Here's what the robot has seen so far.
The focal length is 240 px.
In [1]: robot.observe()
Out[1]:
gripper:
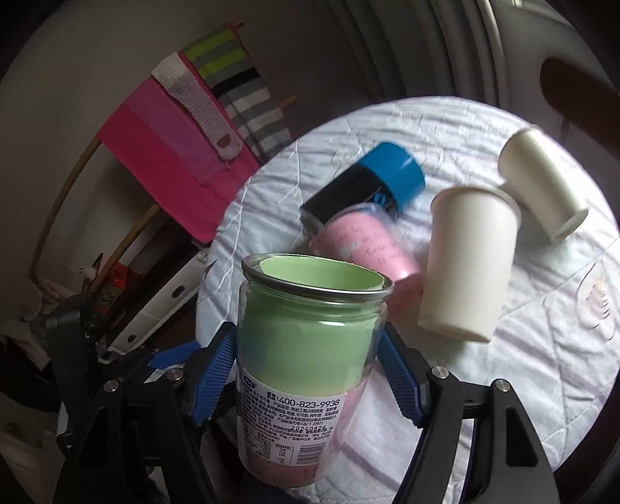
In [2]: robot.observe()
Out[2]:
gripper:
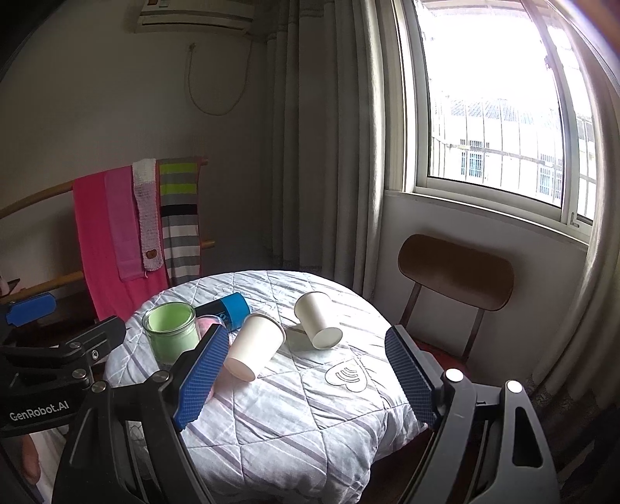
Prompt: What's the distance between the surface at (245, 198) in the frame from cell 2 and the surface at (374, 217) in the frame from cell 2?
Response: Around 99.0 cm.

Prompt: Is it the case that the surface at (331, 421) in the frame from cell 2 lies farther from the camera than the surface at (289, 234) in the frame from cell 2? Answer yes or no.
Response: no

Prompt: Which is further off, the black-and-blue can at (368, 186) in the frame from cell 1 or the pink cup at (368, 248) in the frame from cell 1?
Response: The black-and-blue can, by depth.

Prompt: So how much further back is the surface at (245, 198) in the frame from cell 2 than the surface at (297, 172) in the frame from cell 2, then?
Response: 32.4 cm behind.

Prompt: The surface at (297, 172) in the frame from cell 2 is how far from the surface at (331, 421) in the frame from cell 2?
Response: Roughly 123.2 cm in a straight line.

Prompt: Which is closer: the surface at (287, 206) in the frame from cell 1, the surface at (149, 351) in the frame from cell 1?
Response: The surface at (149, 351) in the frame from cell 1 is in front.

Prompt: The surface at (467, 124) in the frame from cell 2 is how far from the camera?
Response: The surface at (467, 124) in the frame from cell 2 sits about 72.8 cm away.

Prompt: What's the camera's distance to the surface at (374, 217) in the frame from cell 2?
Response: I'd say 92.3 cm.

